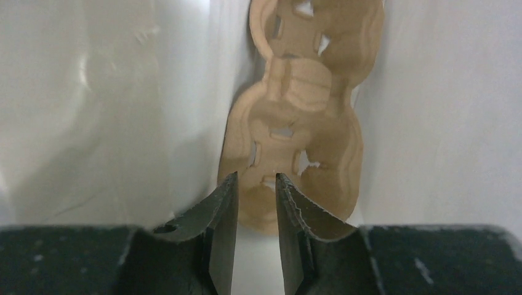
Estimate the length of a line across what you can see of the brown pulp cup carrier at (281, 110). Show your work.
Physical span ≈ 8.8 cm
Edges: (235, 104), (358, 121)
Apparent span = √((358 - 235)² + (121 - 104)²) = 124 px
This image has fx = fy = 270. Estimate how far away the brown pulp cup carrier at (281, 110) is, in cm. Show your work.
Depth = focal length · physical span / apparent span = 270 · 8.8 / 124 = 19.2 cm
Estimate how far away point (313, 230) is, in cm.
7.1
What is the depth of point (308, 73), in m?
0.183
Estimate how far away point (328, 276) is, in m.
0.052
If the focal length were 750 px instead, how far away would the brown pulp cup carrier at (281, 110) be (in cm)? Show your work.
Depth = focal length · physical span / apparent span = 750 · 8.8 / 124 = 53.2 cm
